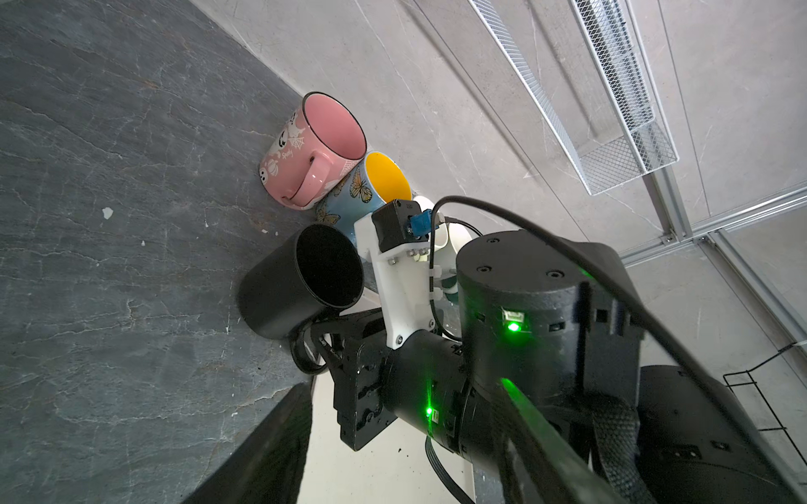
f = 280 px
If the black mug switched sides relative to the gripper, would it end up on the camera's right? Yes
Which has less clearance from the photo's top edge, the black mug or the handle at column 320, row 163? The handle
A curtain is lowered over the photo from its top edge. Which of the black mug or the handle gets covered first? The handle
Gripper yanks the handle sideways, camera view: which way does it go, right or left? Right
